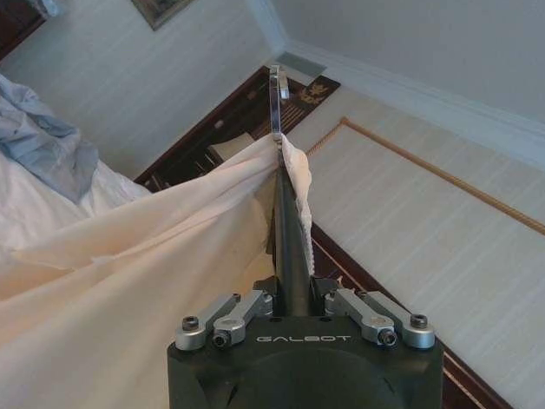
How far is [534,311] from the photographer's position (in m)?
1.538

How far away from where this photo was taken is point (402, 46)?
244.9 centimetres

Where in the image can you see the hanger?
[289, 239]

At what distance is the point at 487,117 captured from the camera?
7.189ft

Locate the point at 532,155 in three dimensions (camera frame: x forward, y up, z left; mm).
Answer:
(1937, 284, -1492)

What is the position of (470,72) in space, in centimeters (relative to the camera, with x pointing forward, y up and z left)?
(211.7, 82.4, -123.8)

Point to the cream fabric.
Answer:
(127,282)

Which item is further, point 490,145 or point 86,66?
point 86,66

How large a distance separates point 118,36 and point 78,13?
32.9 centimetres

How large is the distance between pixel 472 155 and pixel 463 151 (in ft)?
0.190

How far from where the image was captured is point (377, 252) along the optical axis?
2041 mm

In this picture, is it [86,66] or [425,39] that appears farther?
[86,66]

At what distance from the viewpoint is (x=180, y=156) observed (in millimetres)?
3770

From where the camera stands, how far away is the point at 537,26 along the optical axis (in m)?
1.620

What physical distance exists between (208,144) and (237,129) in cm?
35.9

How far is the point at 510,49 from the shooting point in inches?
70.93

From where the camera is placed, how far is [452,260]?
1819 mm

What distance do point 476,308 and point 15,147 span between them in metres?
1.943

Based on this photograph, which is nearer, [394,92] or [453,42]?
[453,42]
